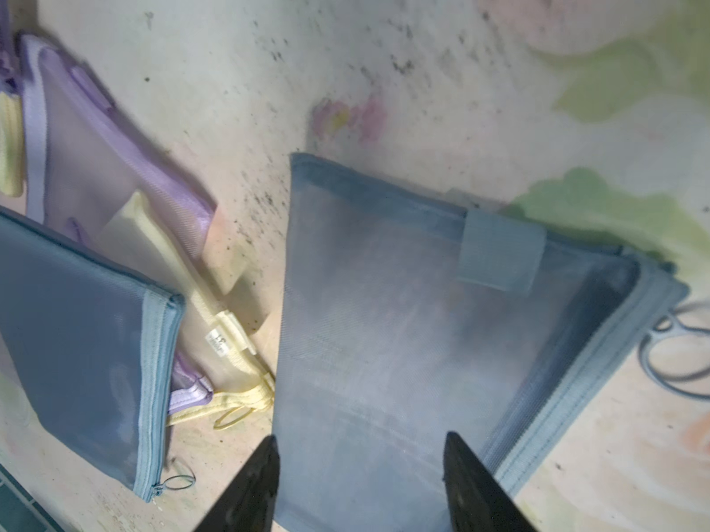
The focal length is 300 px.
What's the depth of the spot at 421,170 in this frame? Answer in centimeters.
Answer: 10.2 cm
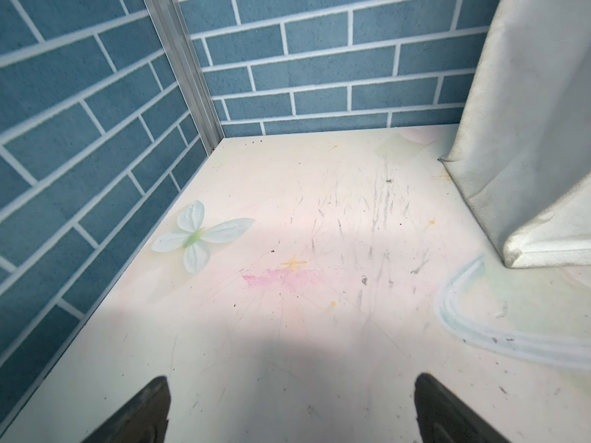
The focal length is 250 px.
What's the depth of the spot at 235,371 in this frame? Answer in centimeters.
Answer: 17.2 cm
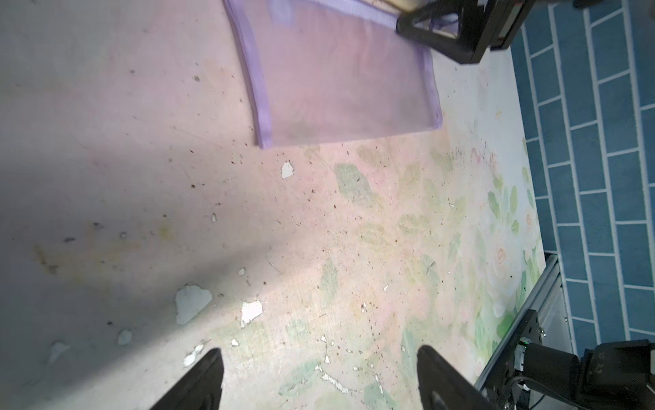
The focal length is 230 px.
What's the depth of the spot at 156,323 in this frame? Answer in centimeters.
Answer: 12.0 cm
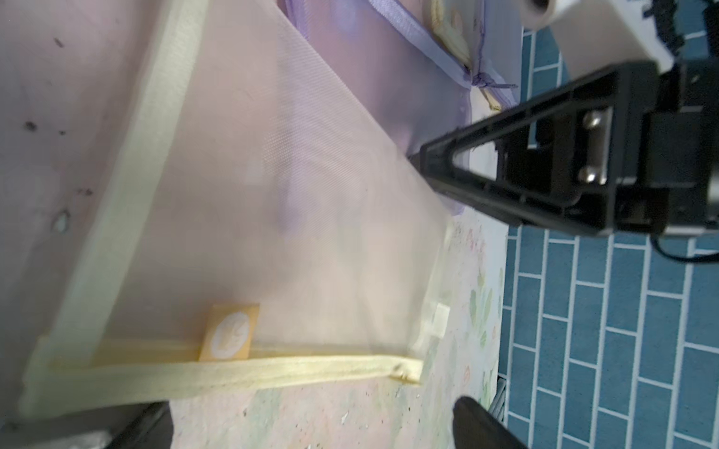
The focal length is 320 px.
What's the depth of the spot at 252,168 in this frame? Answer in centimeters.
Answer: 10.6 cm
